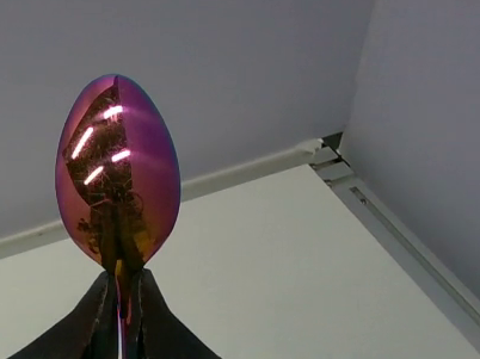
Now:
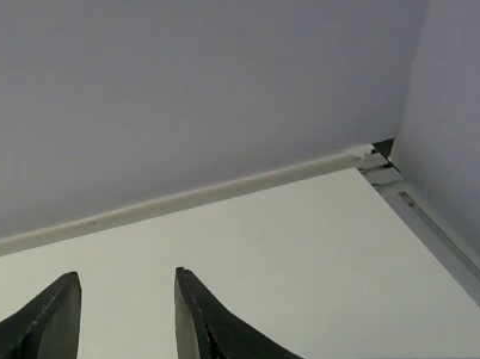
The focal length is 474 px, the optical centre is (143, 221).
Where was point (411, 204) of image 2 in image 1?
[362, 199]
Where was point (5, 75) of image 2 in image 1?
out of view
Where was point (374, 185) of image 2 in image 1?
[326, 181]
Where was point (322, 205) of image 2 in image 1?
[278, 205]
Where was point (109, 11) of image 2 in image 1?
[47, 7]
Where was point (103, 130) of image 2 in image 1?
[46, 136]
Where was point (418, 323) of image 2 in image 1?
[380, 326]
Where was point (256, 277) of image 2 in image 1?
[217, 287]
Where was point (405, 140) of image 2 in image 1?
[353, 133]
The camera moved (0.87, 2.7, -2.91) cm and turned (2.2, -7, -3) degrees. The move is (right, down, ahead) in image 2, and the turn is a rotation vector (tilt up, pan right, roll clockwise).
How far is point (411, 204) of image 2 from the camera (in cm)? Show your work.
Match in image 1: (362, 199)
Lens distortion: small
Corrected for the turn = (362, 199) rotated by (-2.2, 7, 3) degrees = (437, 230)
Parallax in x = 437 - 411 = 26 px
Pixels from centre = 437 - 143 = 294 px
Depth = (focal length * move right - pixels from centre * move ahead) / parallax = (474 * 0.87 - 294 * (-2.91)) / 26 = (412.38 - (-855.54)) / 26 = 1267.92 / 26 = 48.8 cm
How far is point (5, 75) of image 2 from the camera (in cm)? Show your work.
Match in image 1: out of view, so can't triangulate
Depth by eye ≈ 42.5 cm
